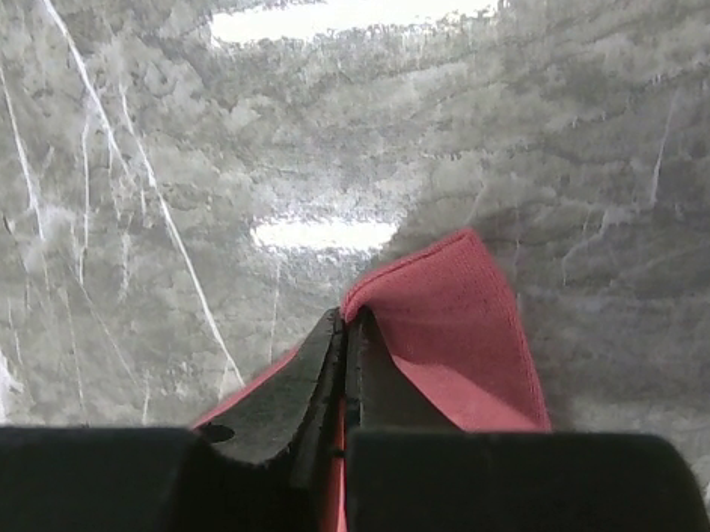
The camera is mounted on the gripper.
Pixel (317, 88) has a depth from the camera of 13 centimeters.
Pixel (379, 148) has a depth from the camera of 13 centimeters.
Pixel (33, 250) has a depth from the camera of 19 centimeters.
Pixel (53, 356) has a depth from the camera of 21 centimeters.
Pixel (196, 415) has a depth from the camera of 20 centimeters.
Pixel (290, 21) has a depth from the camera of 12 centimeters.
